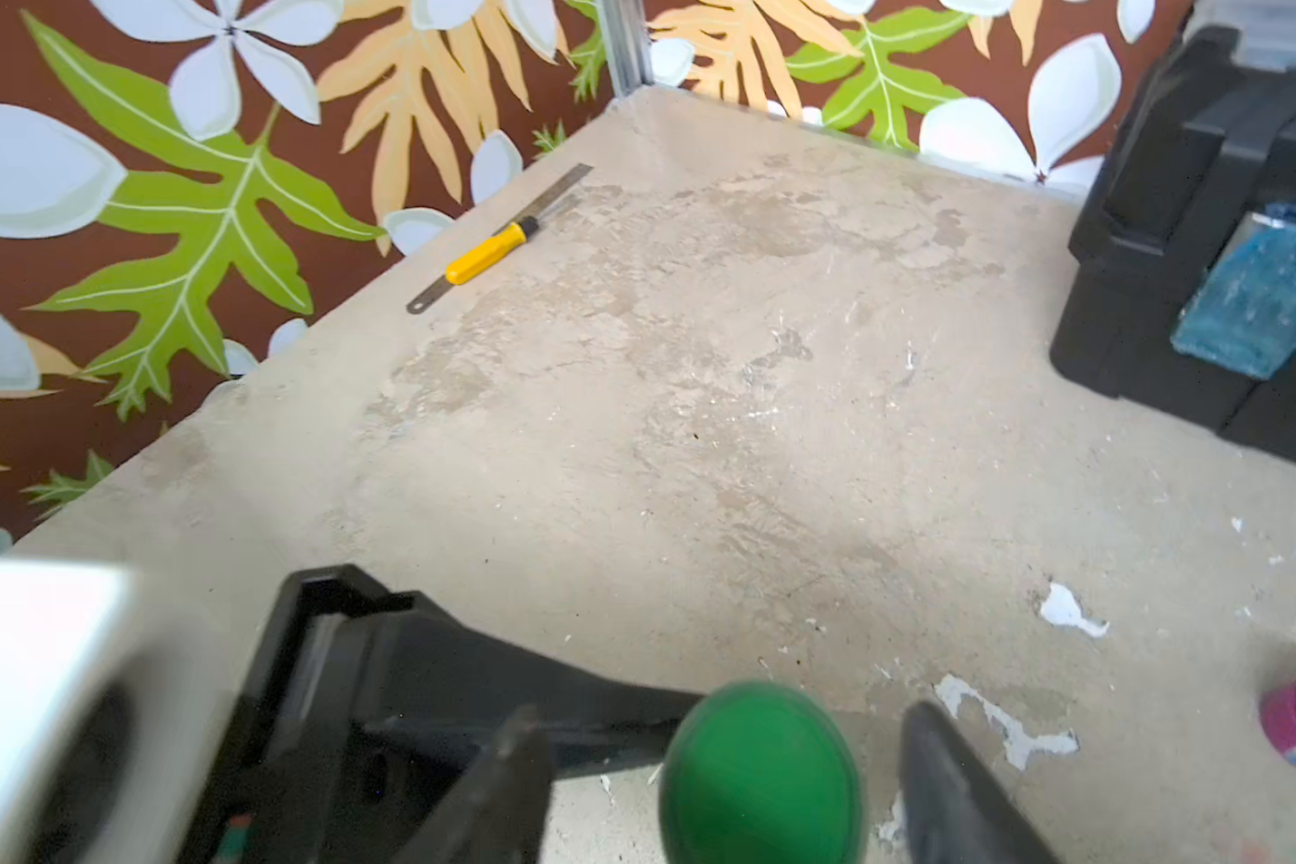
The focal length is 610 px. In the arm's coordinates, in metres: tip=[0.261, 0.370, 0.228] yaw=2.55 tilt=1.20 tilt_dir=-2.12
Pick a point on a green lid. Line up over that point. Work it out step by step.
Green lid: pixel (757, 798)
Spot straight below the gripper: (727, 747)
Offset right in the image ≈ 0.005 m
Offset up in the image ≈ -0.006 m
Image right, in the arm's axes = (cos(yaw), sin(yaw)) = (cos(2.55), sin(2.55)) = (-0.830, 0.558)
Image up, in the arm's axes = (-sin(yaw), cos(yaw)) = (-0.558, -0.830)
Move = offset right * image right + offset up * image up = 0.005 * (-0.830, 0.558) + (-0.006) * (-0.558, -0.830) = (-0.001, 0.008) m
New position = tip + move = (0.261, 0.370) + (-0.001, 0.008) = (0.260, 0.378) m
Distance to move = sqrt((-0.001)^2 + 0.008^2) = 0.008 m
Lined up before moving (within 0.02 m)? 0.008 < 0.02, so yes
